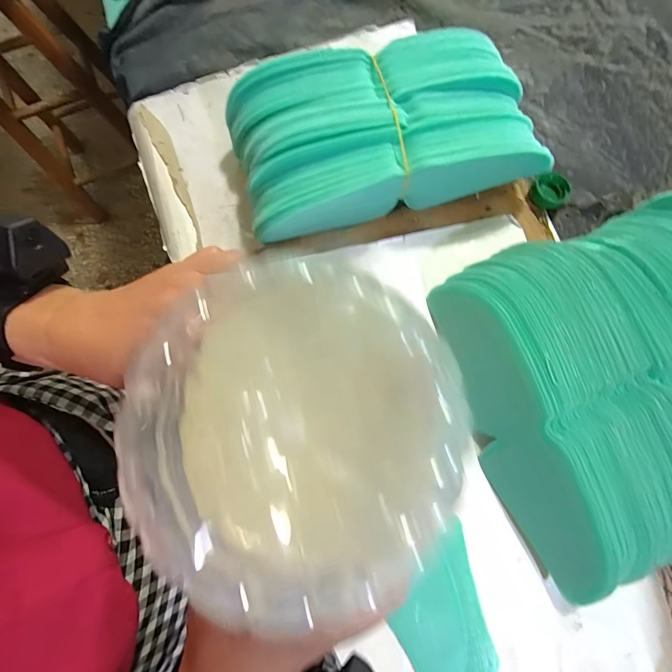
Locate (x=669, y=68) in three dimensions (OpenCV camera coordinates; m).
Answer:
(0.324, -0.260, 0.338)

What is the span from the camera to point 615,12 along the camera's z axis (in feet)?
1.133

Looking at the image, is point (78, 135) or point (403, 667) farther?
point (78, 135)

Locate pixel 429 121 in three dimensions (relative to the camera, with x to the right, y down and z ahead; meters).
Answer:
(0.071, -0.163, 0.263)

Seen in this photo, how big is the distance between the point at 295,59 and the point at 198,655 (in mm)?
357

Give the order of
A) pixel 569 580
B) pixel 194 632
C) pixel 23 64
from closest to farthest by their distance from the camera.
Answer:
pixel 194 632, pixel 569 580, pixel 23 64

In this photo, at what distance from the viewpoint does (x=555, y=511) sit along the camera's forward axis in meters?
0.240

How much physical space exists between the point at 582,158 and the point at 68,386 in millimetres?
518

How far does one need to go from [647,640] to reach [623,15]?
1.798ft

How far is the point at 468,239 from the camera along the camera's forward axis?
0.306 metres

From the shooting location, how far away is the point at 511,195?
1.037 ft

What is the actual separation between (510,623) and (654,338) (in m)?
0.228

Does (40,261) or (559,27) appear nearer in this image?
(40,261)

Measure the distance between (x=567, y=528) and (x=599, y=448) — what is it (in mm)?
60

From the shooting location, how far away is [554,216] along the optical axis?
0.322 m

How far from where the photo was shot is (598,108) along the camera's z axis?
0.331m

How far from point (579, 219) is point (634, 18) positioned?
223mm

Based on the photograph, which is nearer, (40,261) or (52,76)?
(40,261)

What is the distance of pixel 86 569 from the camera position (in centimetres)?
19.3

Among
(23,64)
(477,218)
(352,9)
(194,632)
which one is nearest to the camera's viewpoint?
(194,632)

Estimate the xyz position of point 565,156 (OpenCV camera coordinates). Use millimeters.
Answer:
(214, -168, 325)

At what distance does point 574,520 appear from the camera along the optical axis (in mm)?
233

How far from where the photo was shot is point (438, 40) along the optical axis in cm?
27.0
